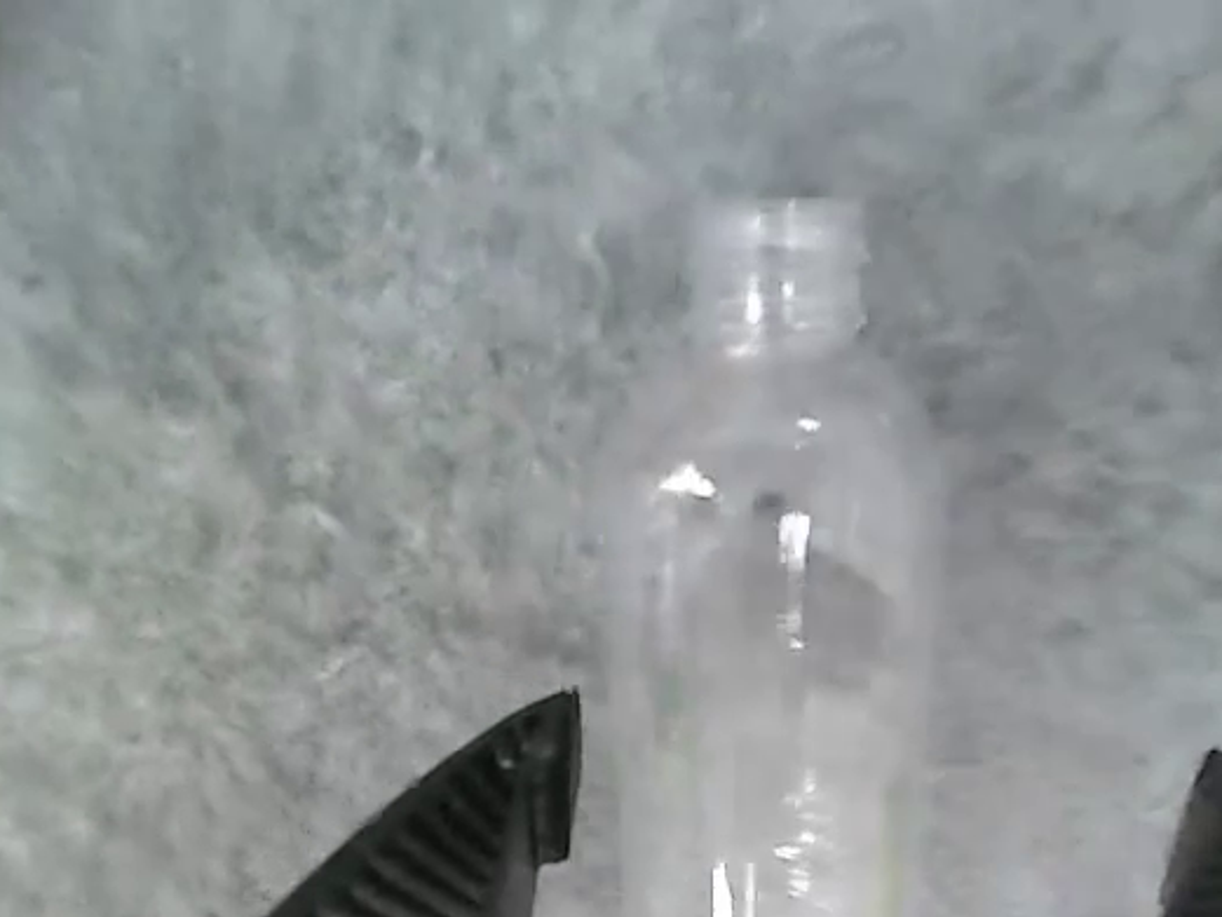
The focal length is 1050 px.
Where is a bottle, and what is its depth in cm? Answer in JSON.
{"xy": [768, 498], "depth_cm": 14.9}
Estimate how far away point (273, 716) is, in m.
0.163
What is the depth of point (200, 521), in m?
0.150
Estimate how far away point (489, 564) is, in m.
0.153
